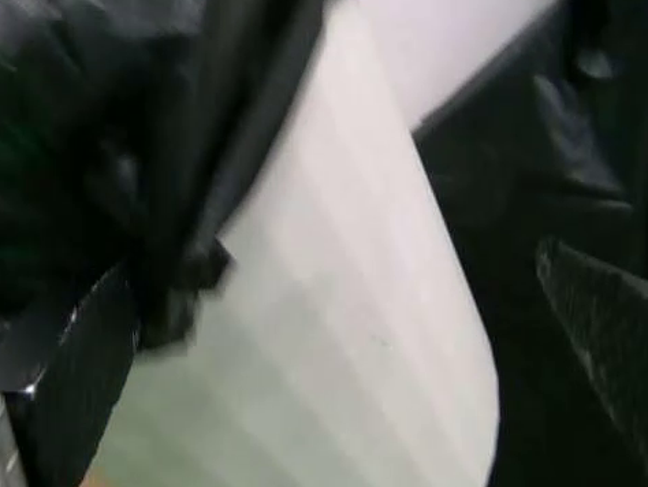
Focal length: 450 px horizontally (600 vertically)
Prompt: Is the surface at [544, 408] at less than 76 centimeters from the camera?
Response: yes

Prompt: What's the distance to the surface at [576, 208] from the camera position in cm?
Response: about 34.2 centimeters

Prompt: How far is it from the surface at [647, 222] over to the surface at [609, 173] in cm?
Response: about 3.5 centimeters

